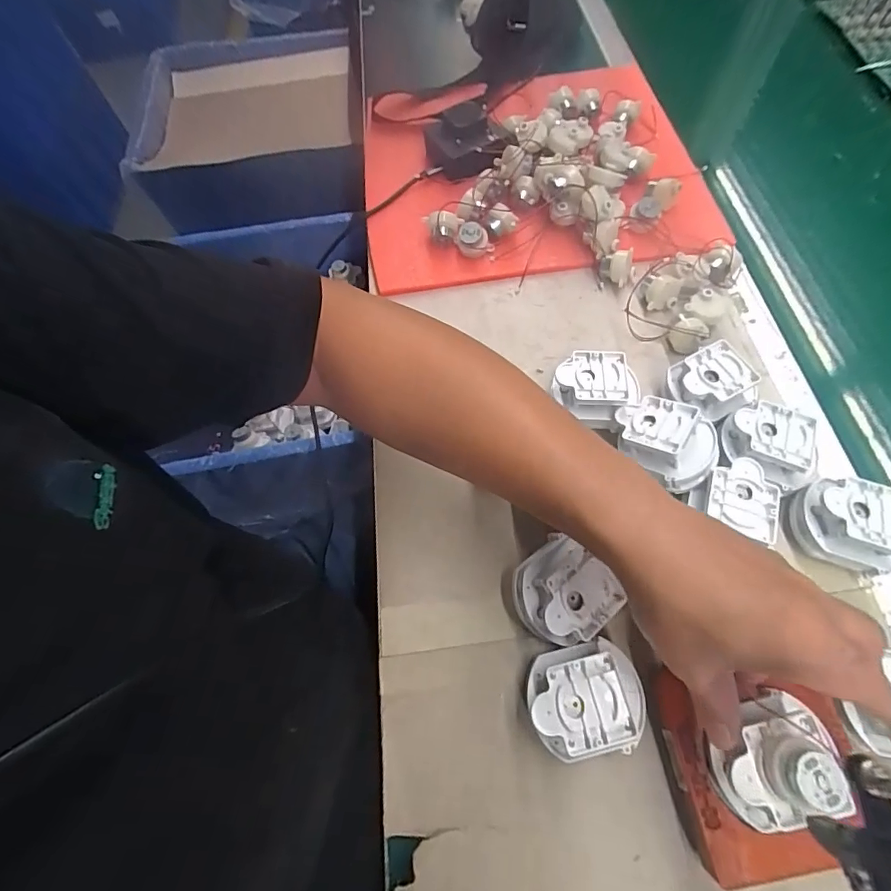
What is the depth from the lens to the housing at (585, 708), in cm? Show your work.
Edge pixels: (587, 642), (587, 759)
Physical span across the view ~ 7.3 cm
Apparent span = 759 - 642 = 117 px
Focal length ~ 470 px
Depth = focal length * physical span / apparent span = 470 * 7.3 / 117 = 29.3 cm
